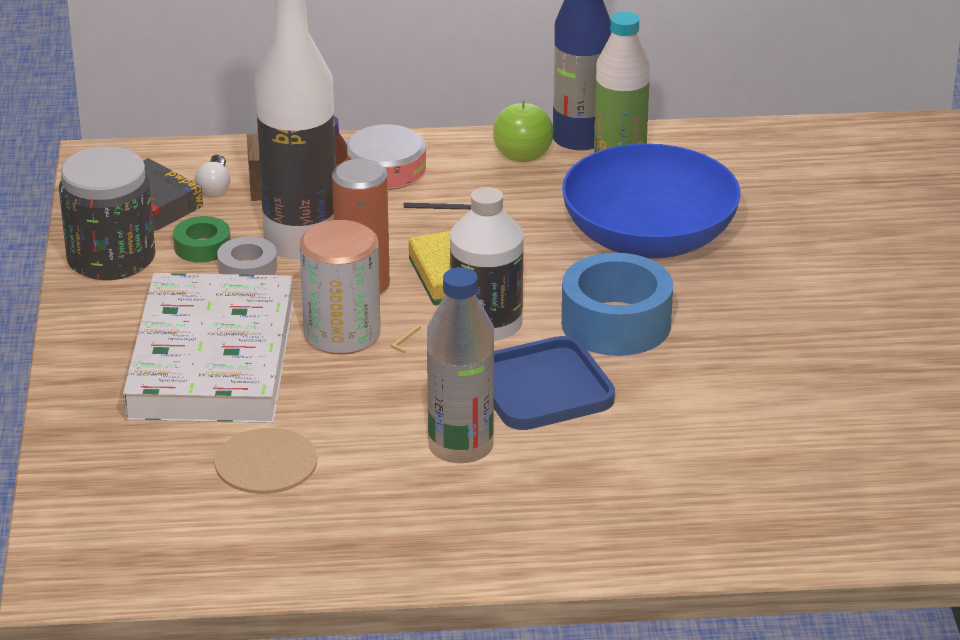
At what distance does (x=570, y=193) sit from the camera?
2.570 meters

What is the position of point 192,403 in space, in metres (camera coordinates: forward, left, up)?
(2.303, 0.263, -0.076)

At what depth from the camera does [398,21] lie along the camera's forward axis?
9.922 feet

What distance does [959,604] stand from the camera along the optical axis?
7.033ft

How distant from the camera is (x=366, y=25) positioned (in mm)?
3024

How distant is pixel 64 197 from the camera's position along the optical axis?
2.464m

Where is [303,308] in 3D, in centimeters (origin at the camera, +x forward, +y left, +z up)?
(239.6, 16.8, 1.1)

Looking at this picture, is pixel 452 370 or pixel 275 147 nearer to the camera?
pixel 452 370

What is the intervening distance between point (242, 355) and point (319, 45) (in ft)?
2.556

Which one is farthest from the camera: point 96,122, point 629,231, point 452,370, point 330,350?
point 96,122

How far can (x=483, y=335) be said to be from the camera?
219.6 centimetres

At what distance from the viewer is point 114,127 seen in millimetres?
3079

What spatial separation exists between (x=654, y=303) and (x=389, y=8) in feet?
2.531

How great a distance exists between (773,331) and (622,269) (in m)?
0.158

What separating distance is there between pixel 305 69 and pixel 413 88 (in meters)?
0.656

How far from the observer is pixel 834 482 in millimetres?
2239

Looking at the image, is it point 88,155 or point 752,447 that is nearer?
point 752,447
